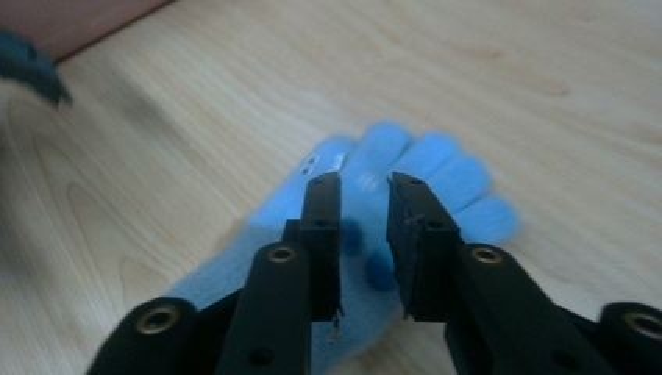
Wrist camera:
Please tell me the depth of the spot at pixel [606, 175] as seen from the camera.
Roughly 6.2 inches from the viewpoint.
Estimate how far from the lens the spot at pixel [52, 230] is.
Around 6.6 inches.
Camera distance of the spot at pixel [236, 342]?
Roughly 2.0 inches from the viewpoint.
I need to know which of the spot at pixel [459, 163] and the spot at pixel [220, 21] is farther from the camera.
It would be the spot at pixel [220, 21].
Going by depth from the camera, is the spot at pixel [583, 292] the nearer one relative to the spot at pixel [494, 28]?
yes
